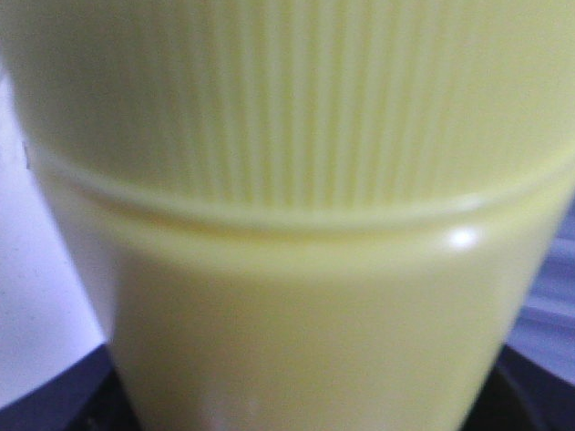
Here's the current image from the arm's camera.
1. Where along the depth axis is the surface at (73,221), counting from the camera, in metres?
0.042m.
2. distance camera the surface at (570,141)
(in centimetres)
3.9cm, roughly.
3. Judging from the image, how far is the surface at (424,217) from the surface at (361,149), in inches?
Best guess: 0.5in.
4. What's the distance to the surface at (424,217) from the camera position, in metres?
Close to 0.046m.
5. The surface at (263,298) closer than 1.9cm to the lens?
no
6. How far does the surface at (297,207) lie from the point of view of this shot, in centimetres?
That's 3.6cm.
